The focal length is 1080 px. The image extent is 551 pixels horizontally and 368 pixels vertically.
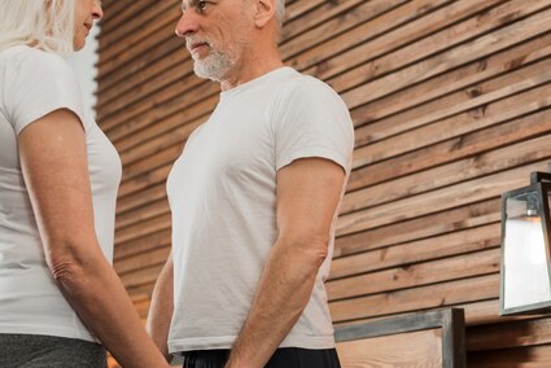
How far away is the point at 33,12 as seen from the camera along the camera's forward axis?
5.64 feet

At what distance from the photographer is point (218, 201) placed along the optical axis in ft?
6.34

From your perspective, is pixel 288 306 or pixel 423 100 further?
pixel 423 100

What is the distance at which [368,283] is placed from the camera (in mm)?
3590

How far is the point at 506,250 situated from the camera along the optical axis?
9.19 ft

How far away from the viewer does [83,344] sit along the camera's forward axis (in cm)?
159

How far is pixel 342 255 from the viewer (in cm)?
375

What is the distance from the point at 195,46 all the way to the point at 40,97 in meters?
0.62

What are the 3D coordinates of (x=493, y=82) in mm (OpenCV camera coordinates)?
(646, -302, 3192)

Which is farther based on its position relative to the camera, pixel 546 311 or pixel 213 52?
pixel 546 311

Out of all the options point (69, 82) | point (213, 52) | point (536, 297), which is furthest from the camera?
point (536, 297)

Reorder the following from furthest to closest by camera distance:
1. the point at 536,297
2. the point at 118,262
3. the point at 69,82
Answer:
the point at 118,262, the point at 536,297, the point at 69,82

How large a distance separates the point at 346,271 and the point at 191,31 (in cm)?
169

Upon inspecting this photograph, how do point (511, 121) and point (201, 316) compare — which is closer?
point (201, 316)

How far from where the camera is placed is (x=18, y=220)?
5.32ft

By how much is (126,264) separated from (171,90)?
2.82 feet

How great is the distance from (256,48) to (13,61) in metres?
0.64

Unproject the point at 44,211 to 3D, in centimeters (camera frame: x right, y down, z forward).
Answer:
(-33, 4, 159)

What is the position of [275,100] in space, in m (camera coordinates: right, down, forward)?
(0.00, -0.15, 1.96)

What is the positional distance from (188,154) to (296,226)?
374mm

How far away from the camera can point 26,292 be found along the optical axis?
5.16ft

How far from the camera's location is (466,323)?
314cm

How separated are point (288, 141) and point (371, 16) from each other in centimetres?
197
